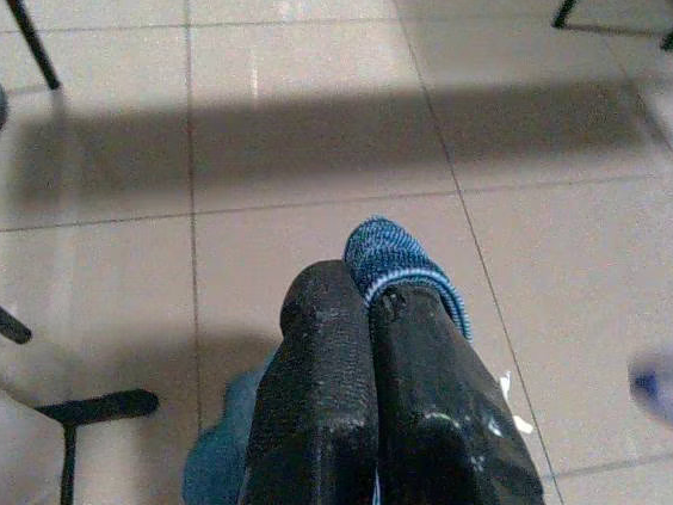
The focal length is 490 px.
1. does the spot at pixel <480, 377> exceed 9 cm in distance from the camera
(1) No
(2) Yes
1
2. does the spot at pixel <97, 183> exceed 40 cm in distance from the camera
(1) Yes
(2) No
1
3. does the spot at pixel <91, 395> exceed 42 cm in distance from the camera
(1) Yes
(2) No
1
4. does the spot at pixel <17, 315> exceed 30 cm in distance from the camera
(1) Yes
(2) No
1
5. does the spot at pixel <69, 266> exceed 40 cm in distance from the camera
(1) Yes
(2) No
1
